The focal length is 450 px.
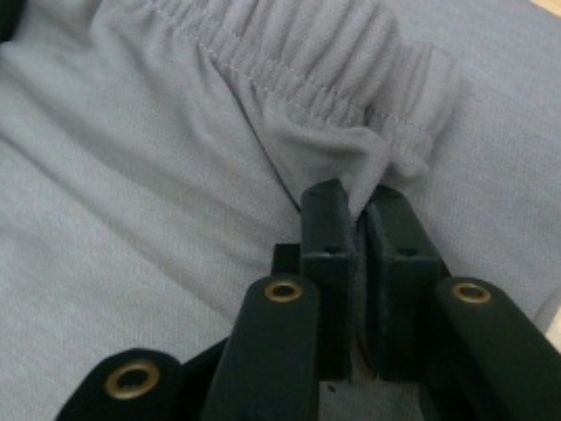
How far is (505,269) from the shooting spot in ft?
0.298

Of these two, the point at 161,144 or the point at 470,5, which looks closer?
the point at 161,144

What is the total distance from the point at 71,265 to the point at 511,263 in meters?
0.093

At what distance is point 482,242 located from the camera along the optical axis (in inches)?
3.67

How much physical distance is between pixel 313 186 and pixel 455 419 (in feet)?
0.173

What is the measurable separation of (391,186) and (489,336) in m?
0.048

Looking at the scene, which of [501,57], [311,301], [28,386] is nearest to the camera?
[311,301]

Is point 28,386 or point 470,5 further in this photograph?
point 470,5

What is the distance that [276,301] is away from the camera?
0.069 metres

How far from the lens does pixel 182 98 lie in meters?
0.111

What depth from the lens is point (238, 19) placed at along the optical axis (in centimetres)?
11.4

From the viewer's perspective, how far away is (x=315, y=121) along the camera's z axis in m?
0.109

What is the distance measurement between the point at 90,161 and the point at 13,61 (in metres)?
0.039

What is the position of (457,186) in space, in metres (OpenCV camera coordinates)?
(0.039, -0.005, 0.098)

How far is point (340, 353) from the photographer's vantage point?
0.258 feet

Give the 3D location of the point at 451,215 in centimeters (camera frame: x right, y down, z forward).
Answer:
(3.7, 0.1, 9.6)

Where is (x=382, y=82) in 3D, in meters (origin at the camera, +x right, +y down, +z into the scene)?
(0.025, -0.032, 0.110)

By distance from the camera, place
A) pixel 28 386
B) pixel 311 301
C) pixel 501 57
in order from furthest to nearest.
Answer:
pixel 501 57 → pixel 28 386 → pixel 311 301

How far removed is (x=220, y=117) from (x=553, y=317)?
88 mm

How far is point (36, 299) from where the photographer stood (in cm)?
9.7

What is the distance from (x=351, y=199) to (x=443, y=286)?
3.2 centimetres

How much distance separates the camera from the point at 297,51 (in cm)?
10.9

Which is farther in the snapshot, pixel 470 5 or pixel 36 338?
pixel 470 5
